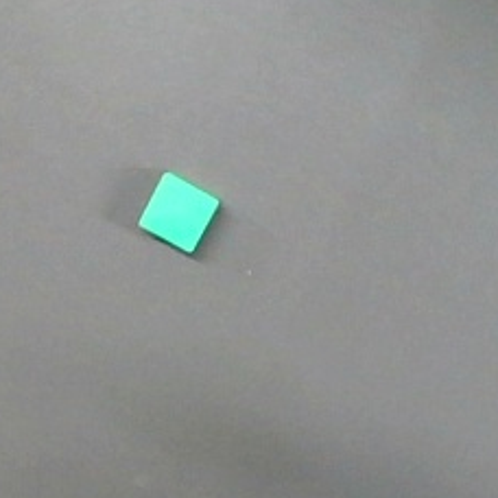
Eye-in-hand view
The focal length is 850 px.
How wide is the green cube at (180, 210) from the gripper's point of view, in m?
The green cube at (180, 210) is roughly 0.037 m across.

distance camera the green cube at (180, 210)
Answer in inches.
From the lens, the green cube at (180, 210) is about 20.4 in away.

